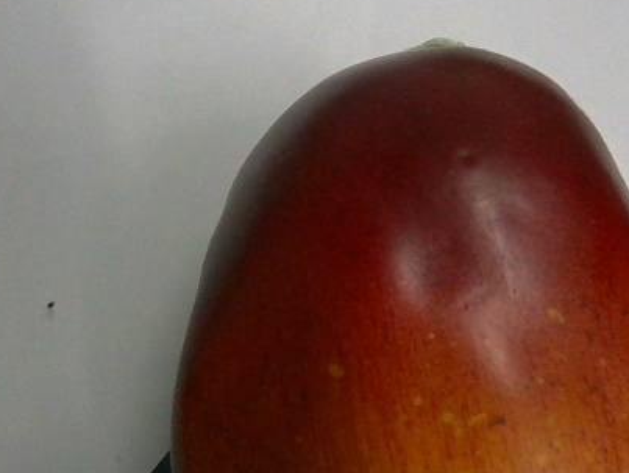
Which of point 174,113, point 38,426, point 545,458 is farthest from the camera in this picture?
point 174,113

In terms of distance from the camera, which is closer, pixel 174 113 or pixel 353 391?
pixel 353 391

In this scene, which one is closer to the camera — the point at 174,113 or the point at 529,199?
the point at 529,199

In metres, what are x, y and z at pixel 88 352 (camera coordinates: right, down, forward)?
(-0.037, 0.019, 0.107)

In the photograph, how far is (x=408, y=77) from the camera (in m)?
0.076

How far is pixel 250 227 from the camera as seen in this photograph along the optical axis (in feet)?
0.235

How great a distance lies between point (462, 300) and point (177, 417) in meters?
0.032

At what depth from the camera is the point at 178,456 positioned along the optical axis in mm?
65

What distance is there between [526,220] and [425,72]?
2.3 cm

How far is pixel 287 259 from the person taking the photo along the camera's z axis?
0.066m

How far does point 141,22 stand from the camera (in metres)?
0.131

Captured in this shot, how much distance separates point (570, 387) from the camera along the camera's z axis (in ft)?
0.196

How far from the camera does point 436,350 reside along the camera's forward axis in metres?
0.060

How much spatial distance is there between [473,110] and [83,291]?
0.241 feet

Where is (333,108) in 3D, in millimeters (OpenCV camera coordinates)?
(2, -15, 76)

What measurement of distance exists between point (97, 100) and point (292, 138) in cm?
6.4

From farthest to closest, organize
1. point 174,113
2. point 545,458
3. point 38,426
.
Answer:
point 174,113, point 38,426, point 545,458

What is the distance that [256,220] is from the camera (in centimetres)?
7.1

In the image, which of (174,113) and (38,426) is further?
(174,113)

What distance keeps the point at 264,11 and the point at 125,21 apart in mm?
28

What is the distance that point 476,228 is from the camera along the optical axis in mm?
64

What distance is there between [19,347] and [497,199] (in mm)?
82

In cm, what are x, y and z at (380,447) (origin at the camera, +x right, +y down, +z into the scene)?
(0.6, 2.0, 5.9)
